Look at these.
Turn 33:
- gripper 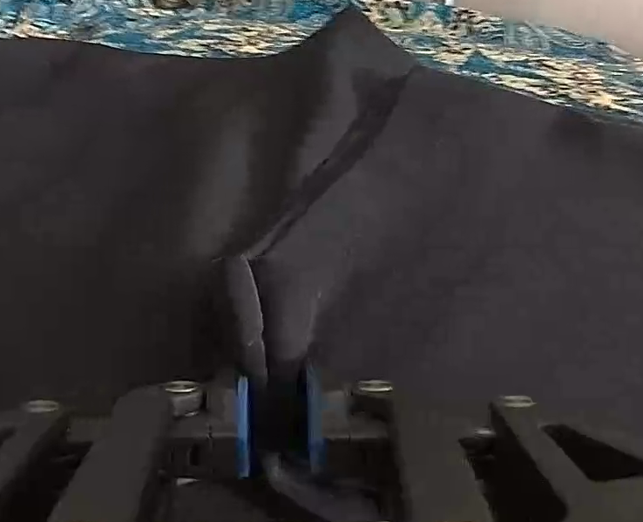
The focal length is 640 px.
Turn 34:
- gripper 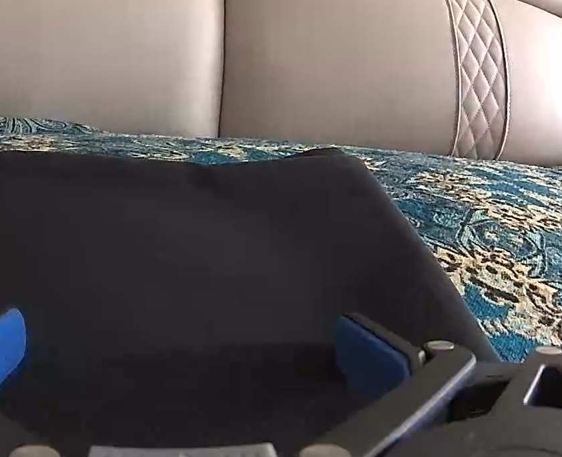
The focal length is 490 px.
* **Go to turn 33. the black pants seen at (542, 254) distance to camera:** 20.1 centimeters.
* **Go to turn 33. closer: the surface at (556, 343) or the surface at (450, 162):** The surface at (556, 343).
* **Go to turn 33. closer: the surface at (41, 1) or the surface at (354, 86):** The surface at (354, 86).
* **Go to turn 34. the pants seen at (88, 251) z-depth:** 19.1 centimeters.
